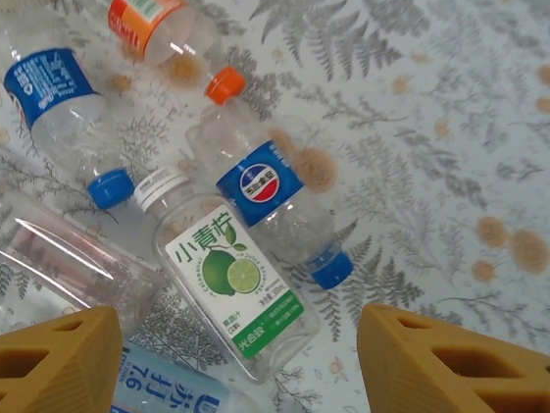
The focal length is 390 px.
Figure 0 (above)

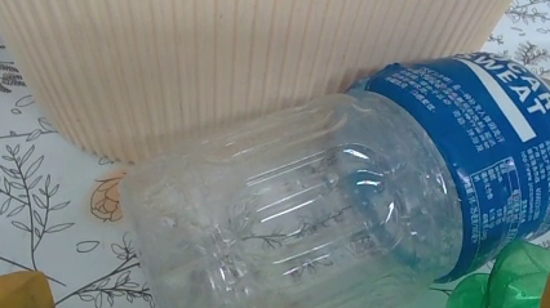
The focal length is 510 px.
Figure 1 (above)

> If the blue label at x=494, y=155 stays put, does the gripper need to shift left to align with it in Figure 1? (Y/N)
N.
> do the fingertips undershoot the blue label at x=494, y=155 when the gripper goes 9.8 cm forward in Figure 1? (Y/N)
N.
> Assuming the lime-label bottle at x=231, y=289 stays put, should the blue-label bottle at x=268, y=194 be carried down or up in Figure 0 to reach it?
down
